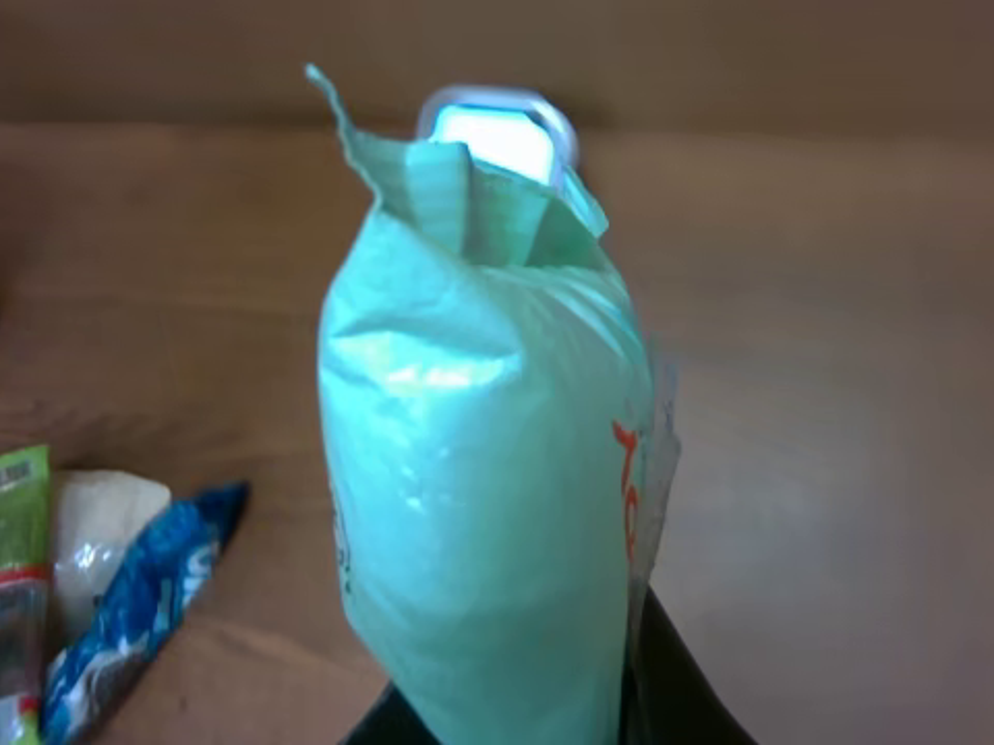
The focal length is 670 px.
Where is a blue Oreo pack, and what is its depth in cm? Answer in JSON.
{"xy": [170, 557], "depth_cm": 40.4}
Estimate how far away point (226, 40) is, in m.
0.48
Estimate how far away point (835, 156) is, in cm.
43.8
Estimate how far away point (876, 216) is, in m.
0.42
